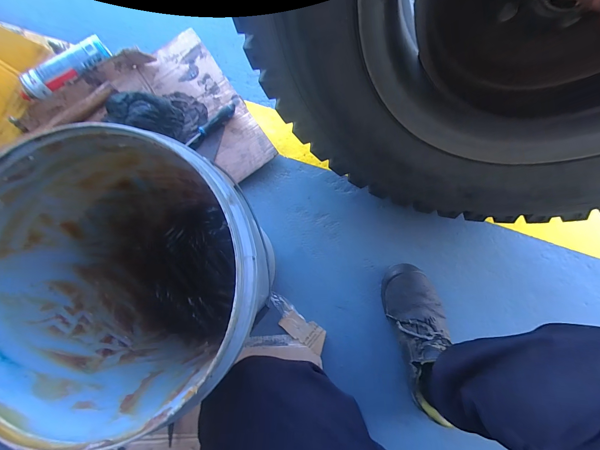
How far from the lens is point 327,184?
2.123 feet

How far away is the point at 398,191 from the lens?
0.51 m

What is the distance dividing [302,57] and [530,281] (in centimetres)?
63.4

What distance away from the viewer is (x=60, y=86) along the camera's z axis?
72.6 centimetres

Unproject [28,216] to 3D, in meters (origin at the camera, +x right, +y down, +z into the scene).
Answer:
(-0.345, -0.011, 0.357)

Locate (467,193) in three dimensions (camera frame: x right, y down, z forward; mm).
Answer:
(277, -52, 464)

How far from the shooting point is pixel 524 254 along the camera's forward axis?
0.60 m

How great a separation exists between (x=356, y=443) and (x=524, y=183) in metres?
0.43

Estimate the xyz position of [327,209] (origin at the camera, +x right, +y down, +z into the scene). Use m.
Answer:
(0.064, -0.035, 0.642)

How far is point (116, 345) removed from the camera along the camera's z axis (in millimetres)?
424

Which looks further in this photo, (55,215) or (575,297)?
(575,297)

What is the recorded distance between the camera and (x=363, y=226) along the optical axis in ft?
2.07

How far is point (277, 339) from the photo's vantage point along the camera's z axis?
60.8 cm

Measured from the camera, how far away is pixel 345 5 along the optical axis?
0.31 metres

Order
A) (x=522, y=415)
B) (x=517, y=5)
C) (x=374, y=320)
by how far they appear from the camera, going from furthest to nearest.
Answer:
(x=374, y=320) > (x=517, y=5) > (x=522, y=415)

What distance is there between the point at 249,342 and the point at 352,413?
294mm

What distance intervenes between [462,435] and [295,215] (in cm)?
55.4

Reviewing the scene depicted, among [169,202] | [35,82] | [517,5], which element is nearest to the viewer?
[517,5]

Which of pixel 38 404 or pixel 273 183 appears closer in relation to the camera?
pixel 38 404

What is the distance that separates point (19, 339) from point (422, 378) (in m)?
0.57

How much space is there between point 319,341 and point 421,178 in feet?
1.25

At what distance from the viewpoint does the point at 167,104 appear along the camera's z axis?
68.0 cm

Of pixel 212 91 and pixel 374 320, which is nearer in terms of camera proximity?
pixel 374 320
